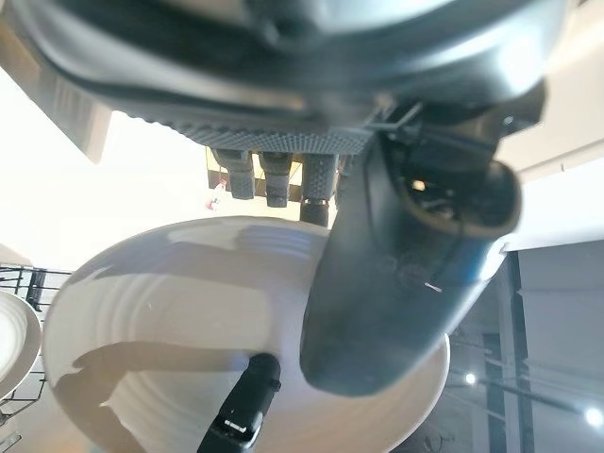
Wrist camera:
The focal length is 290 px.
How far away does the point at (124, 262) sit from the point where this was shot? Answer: approx. 13 cm
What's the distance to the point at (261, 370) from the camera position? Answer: approx. 15 cm
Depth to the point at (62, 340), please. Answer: approx. 14 cm
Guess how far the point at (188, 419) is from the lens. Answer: approx. 18 cm
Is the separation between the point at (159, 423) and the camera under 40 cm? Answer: yes
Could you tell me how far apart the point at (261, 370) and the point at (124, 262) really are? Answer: approx. 8 cm
